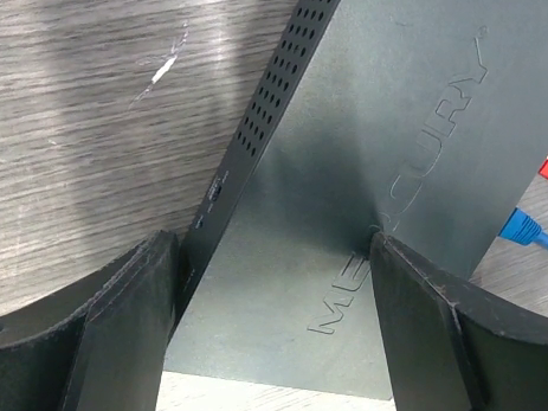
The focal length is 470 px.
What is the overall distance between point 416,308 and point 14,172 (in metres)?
0.11

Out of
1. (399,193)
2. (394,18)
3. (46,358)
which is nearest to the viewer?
(46,358)

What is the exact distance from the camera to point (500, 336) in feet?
0.21

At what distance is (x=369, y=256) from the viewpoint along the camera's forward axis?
15.2 cm

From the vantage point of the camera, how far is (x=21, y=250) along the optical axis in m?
0.14

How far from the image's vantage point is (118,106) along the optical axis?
131 millimetres

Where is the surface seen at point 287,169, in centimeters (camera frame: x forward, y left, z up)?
(13.0, -0.4, 1.0)

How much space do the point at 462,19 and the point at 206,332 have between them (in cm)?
11.8

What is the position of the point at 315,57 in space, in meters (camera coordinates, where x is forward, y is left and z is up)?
(0.119, -0.011, 0.038)

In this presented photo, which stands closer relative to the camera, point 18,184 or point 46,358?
point 46,358

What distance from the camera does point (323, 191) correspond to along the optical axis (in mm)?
136

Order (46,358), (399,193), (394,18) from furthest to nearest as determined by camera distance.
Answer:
1. (399,193)
2. (394,18)
3. (46,358)

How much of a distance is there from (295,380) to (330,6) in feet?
0.40

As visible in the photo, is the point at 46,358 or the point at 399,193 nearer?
the point at 46,358

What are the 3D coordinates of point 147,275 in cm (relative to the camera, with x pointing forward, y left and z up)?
(11.4, 3.1, -1.7)

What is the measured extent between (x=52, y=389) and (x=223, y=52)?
0.10m

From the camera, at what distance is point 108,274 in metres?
0.10

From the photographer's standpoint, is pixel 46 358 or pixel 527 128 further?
pixel 527 128

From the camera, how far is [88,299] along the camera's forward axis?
90 mm

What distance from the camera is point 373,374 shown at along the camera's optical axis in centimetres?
17.6

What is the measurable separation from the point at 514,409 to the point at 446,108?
0.316ft

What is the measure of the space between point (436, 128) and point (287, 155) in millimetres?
48

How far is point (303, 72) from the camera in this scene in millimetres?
120
